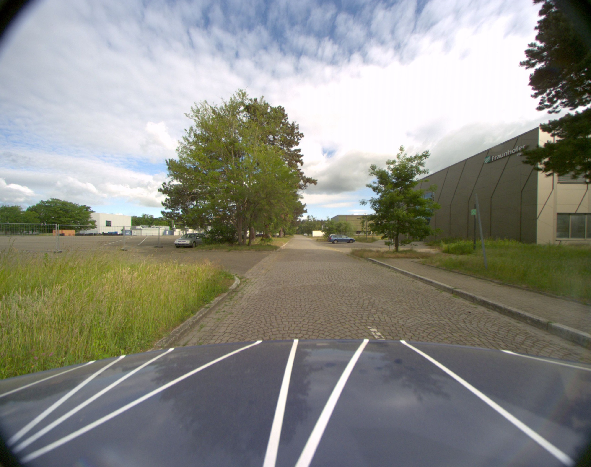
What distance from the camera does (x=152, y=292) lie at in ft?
11.8

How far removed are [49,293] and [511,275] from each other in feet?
37.7

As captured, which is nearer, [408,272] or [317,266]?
[408,272]

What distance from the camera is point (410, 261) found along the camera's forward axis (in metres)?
11.9

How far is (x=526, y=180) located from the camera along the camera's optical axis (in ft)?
57.5

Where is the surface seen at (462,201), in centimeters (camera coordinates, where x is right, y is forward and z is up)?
(1946, 2435, 404)

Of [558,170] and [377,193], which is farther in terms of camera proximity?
[377,193]

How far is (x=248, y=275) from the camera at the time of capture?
873cm

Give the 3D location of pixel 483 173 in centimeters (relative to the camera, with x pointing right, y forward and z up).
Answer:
(1946, 2163, 652)

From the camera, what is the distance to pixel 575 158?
737 cm

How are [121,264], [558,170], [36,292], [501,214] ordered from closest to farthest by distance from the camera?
[36,292]
[121,264]
[558,170]
[501,214]

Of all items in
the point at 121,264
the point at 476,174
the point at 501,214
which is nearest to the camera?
the point at 121,264

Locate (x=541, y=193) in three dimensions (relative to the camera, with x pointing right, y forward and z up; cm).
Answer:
(1964, 1665, 335)

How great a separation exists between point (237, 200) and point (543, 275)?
54.1ft

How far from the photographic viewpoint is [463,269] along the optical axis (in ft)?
26.4

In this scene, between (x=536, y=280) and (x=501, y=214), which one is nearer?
(x=536, y=280)

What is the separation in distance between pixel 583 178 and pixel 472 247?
8.95 metres

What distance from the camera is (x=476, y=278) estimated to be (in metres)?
7.01

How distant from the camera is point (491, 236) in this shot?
2069cm

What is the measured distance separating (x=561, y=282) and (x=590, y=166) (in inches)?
197

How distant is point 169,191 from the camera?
2333cm

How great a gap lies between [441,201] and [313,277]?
28196 mm

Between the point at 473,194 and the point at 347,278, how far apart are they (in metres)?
24.0
